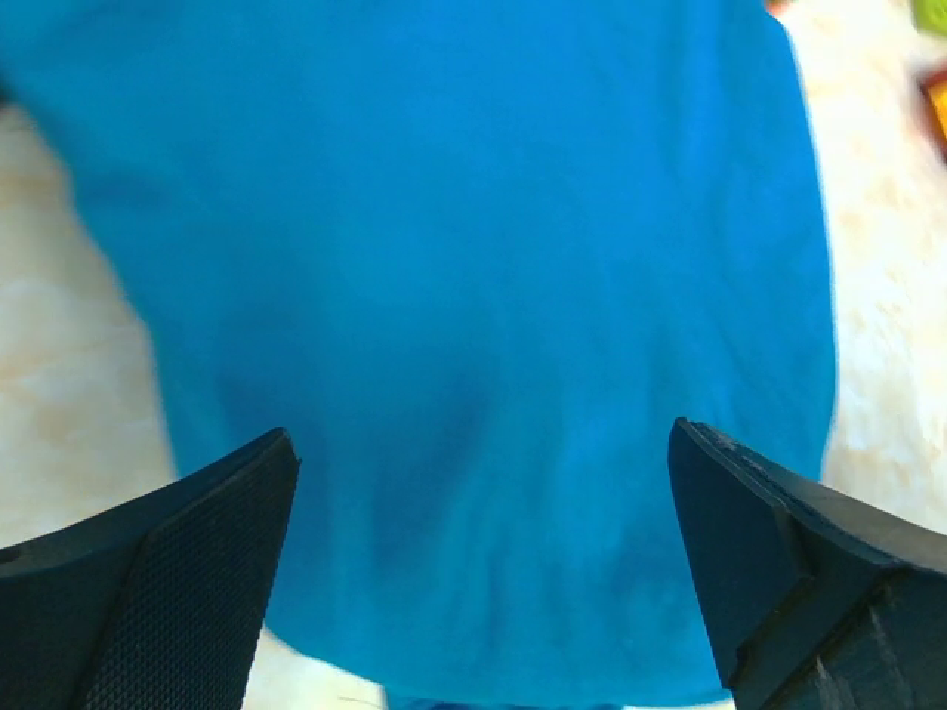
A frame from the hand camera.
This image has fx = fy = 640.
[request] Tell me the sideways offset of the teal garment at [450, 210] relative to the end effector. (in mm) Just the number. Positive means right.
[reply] -14
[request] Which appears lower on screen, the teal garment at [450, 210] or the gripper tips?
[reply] the gripper tips
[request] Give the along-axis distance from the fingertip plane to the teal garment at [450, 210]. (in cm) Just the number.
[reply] 10.4
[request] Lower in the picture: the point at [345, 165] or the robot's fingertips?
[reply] the robot's fingertips
